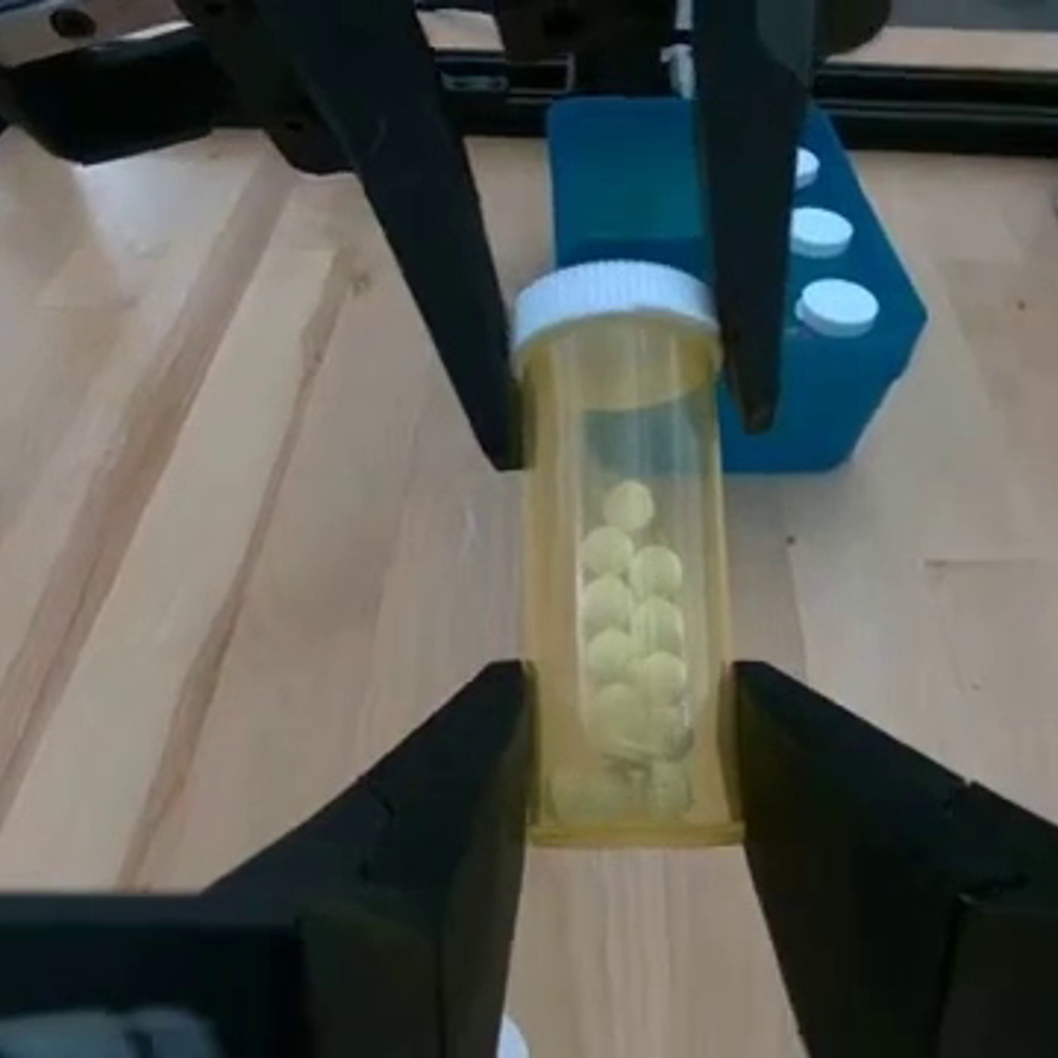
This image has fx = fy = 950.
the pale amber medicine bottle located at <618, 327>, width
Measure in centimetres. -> 2.2 cm
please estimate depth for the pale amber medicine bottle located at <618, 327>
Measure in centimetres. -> 11.0 cm
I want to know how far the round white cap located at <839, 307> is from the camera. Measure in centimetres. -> 32.7 cm
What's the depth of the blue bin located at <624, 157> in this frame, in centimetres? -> 43.9 cm
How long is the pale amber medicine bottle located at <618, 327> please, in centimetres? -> 6.5 cm
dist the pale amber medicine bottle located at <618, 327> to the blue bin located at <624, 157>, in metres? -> 0.363 m
